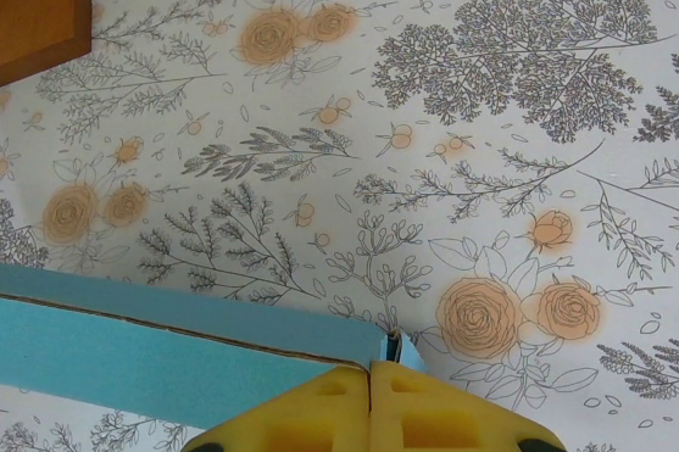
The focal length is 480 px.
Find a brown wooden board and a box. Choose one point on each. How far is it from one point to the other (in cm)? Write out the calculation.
Brown wooden board: at (31, 12), depth ≈ 35.1 cm
Box: at (182, 357), depth ≈ 10.7 cm
Offset in the image plane ≈ 27.4 cm
Depth offset = 35.1 - 10.7 = 24.4 cm
Total distance = sqrt(offset in the image plane^2 + depth offset^2) = sqrt(27.4^2 + 24.4^2) = 36.7 cm
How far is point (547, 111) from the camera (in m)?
0.254
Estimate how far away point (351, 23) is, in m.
0.302
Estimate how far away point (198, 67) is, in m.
0.320
